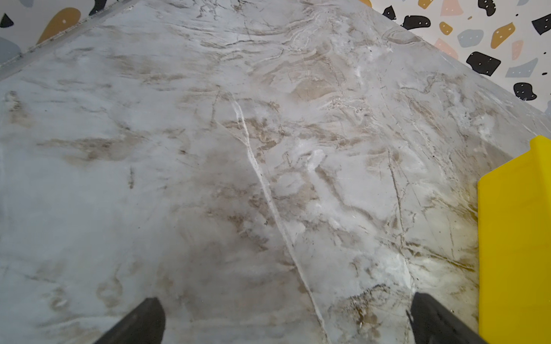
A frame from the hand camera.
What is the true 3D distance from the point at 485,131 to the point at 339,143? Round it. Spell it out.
Twenty-six centimetres.
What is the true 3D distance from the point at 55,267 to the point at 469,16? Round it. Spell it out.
Sixty-two centimetres.
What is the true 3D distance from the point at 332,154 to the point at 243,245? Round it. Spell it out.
Thirteen centimetres.
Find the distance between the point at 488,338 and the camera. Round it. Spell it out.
Twenty centimetres.
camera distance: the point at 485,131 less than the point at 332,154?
No.
